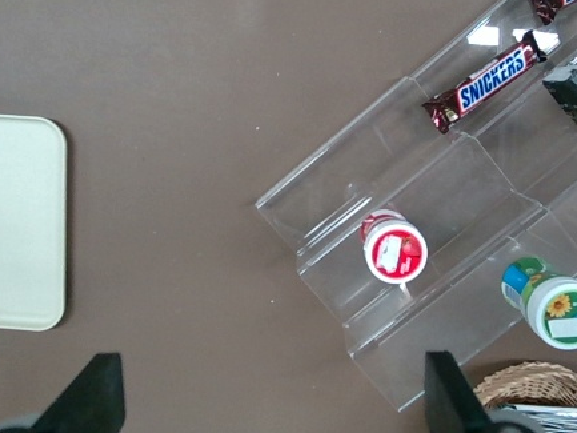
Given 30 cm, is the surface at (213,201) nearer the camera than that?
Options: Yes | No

No

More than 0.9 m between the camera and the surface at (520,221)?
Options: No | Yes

No

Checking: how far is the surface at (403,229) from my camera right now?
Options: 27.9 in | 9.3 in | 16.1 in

16.1 in

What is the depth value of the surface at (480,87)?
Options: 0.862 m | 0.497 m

0.497 m

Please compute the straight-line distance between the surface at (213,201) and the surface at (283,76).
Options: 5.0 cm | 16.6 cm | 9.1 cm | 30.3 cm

16.6 cm

